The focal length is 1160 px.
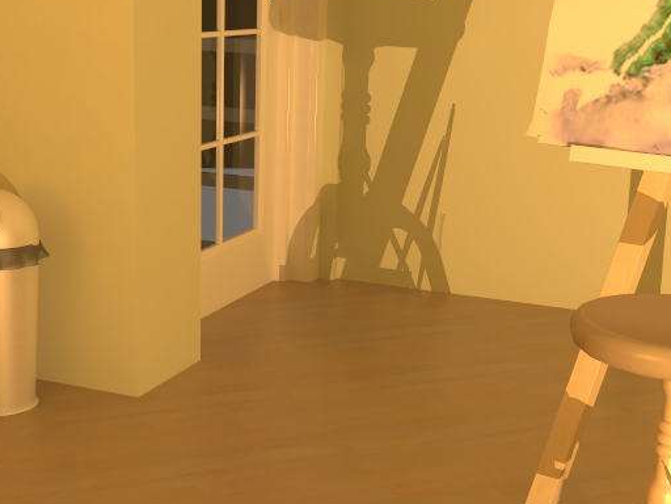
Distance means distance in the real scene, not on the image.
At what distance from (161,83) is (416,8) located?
4.28 ft

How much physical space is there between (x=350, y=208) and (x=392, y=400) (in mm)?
1278

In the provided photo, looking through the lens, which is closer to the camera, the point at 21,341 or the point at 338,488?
the point at 338,488

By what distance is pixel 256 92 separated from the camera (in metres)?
3.88

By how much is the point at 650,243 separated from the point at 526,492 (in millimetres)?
590

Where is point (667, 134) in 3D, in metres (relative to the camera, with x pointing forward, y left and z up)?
(2.19, -0.61, 0.22)

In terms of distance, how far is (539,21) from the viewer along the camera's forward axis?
3.78 m

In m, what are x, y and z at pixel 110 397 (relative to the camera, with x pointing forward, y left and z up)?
(2.93, 0.57, -0.37)

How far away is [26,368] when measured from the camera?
2793 millimetres

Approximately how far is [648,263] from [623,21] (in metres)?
1.68

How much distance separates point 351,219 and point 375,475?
68.5 inches

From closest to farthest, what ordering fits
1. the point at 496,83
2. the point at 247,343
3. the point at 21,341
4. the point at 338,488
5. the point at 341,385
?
the point at 338,488 < the point at 21,341 < the point at 341,385 < the point at 247,343 < the point at 496,83

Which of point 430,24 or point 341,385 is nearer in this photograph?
point 341,385

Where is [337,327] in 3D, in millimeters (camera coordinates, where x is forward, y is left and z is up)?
(3607, -6, -235)

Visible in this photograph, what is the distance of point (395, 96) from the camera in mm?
4000

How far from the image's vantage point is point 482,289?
4.02 meters

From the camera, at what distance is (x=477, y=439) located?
2.75m

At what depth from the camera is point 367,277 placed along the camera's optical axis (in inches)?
164

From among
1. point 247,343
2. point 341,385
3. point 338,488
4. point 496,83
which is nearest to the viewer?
point 338,488

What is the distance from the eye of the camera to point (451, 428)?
9.21 feet

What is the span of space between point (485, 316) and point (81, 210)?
1468 millimetres

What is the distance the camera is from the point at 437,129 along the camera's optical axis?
13.0 ft

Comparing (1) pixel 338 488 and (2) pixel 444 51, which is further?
(2) pixel 444 51
